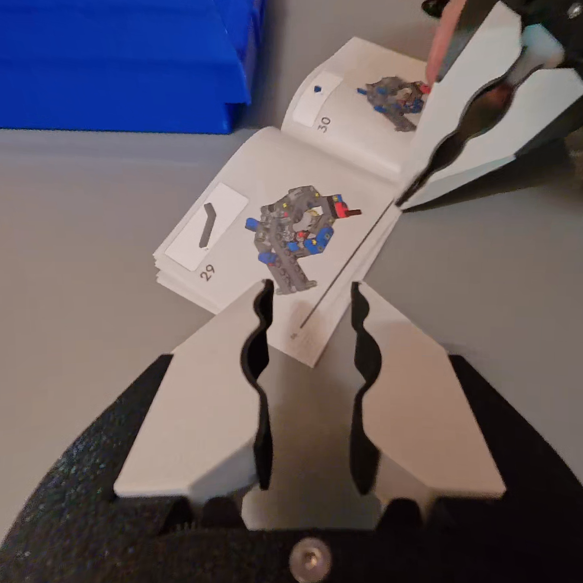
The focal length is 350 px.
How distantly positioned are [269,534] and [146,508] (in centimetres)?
2.3

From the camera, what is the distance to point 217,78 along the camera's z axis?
22.3cm

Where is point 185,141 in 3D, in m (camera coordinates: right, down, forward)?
(-0.073, -0.103, 0.262)

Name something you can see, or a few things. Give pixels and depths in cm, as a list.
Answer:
- grey table (33, 265): 21.8 cm
- blue bin (78, 18): 19.8 cm
- instruction booklet (258, 229): 22.0 cm

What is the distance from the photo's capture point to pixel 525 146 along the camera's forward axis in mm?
184

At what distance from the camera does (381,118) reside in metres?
0.247

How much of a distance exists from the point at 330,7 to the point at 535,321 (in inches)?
12.70

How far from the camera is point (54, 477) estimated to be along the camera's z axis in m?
0.065

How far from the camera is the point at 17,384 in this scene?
0.184 meters

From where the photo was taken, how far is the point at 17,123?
0.267 m

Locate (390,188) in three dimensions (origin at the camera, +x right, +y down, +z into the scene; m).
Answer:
(0.067, -0.066, 0.231)

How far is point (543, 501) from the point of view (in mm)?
55

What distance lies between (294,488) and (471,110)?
281 mm

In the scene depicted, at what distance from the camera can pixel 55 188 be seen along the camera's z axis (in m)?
0.246

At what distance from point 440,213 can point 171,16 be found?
18.1 cm
